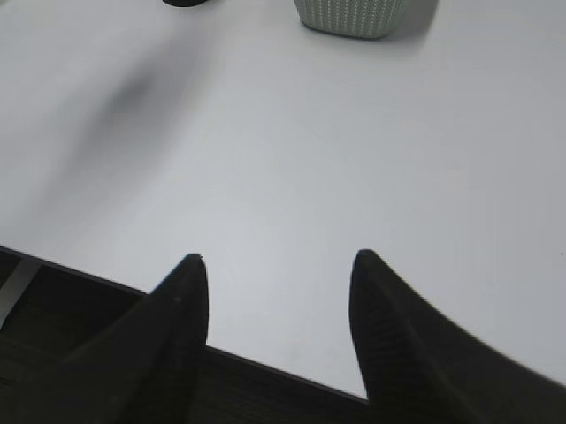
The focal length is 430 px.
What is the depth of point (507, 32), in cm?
52.2
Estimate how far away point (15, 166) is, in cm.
43.1
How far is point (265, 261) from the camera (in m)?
0.36
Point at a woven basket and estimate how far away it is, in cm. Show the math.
Pixel: (352, 18)
Edges: (302, 19), (400, 19)
Size in the image = 400 - 302 = 98 px
Real size: about 11.5 cm
Distance = focal length * real size / size in the image = 430 * 11.5 / 98 = 50.5 cm
